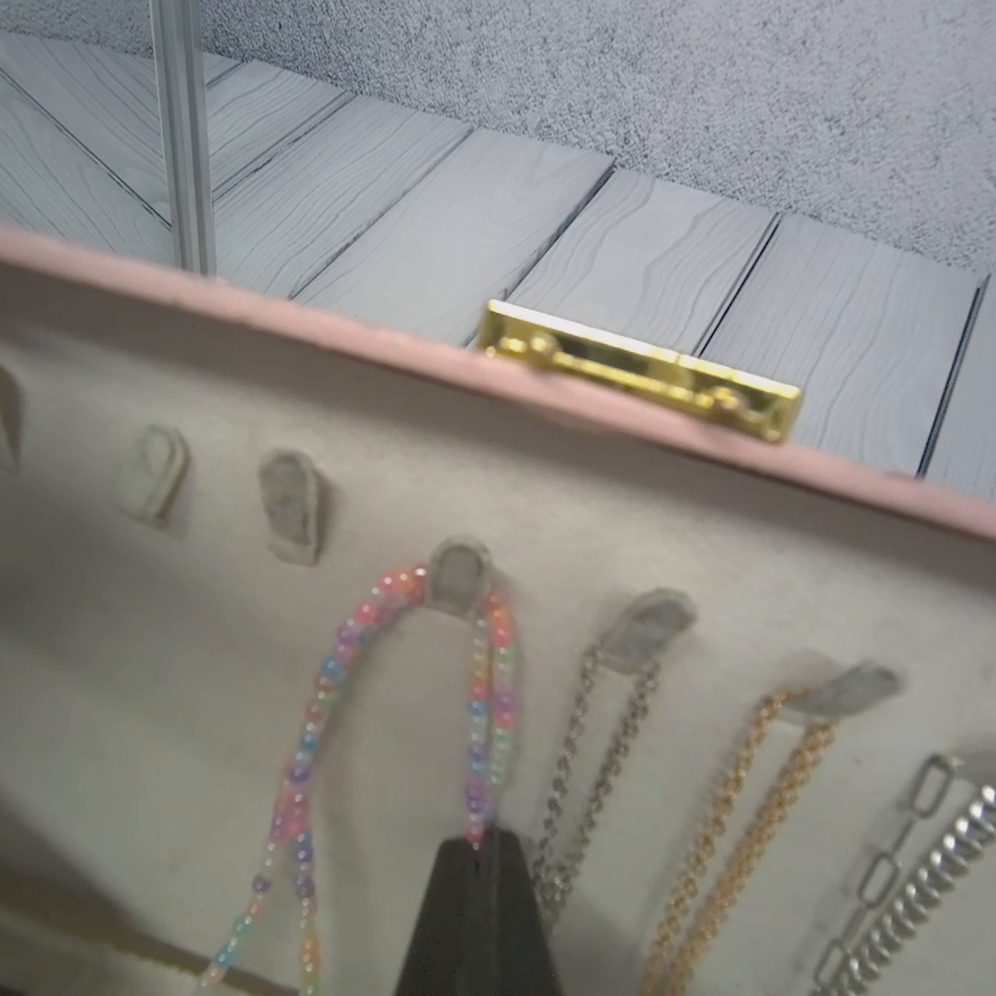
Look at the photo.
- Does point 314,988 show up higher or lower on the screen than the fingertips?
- In the image, point 314,988 appears lower than the fingertips.
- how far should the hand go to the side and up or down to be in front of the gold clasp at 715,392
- Translate 2.5 centimetres right and 7.4 centimetres up.
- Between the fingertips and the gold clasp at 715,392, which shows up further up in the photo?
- The gold clasp at 715,392 is further up in the photo.
